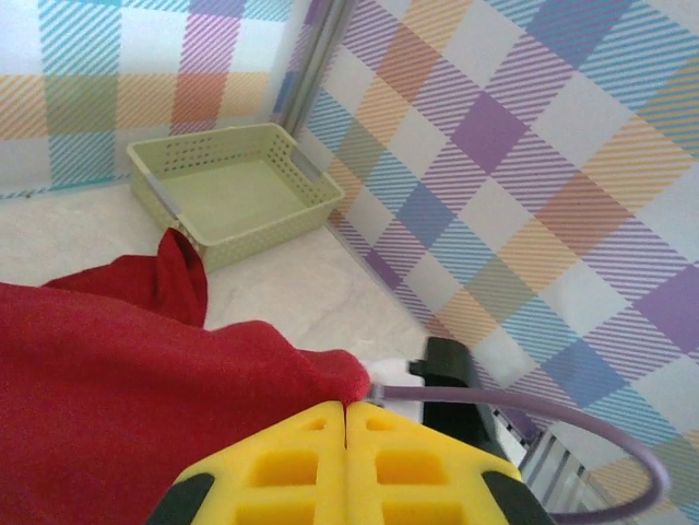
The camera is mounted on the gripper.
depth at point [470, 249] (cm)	70.8
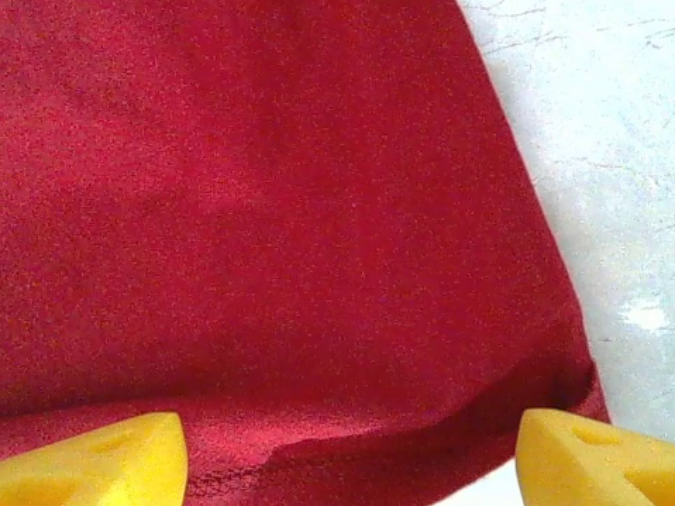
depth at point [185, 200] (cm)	16.5
